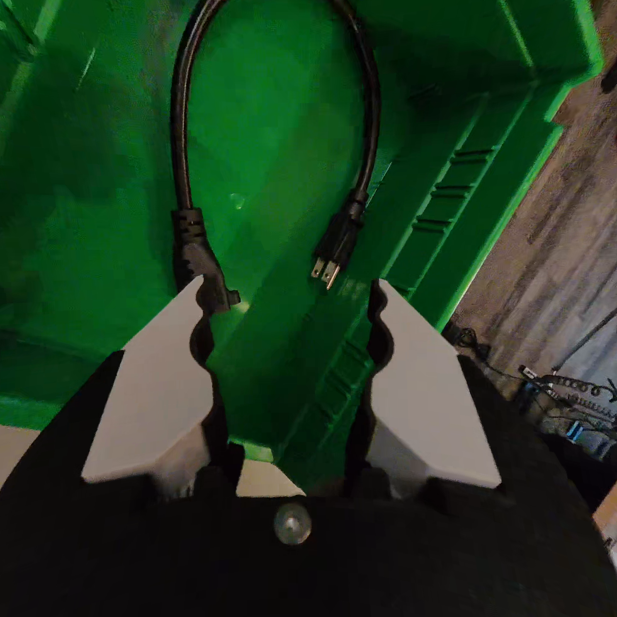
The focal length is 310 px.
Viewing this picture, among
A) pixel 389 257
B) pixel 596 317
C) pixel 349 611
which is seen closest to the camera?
pixel 349 611

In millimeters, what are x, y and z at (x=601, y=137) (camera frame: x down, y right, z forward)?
(-856, 1461, 1654)

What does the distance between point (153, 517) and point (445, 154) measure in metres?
0.237

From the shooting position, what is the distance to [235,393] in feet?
0.804

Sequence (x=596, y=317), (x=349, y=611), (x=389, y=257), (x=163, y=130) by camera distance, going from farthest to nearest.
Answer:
(x=596, y=317) > (x=389, y=257) > (x=163, y=130) > (x=349, y=611)

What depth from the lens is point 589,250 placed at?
199.9 centimetres

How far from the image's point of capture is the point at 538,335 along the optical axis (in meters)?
2.058

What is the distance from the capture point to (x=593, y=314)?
234.7cm

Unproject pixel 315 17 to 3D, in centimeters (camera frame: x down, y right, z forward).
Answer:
(-17.3, 0.3, 18.7)

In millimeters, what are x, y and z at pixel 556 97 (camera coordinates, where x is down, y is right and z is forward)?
(-111, 129, 172)

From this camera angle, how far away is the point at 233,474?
0.677 feet

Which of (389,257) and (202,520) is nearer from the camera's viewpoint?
(202,520)

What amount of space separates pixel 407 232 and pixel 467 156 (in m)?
0.055

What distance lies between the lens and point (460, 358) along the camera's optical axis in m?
0.091

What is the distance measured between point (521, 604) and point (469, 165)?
209 mm

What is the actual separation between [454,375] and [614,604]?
0.045m

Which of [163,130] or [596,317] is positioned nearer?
[163,130]

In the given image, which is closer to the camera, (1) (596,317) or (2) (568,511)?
(2) (568,511)

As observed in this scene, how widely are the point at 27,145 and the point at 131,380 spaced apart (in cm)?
12.3

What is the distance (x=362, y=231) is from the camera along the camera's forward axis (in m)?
0.240

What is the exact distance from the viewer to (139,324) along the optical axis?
194 millimetres

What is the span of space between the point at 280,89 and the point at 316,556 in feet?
0.735

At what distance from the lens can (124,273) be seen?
18.0 cm
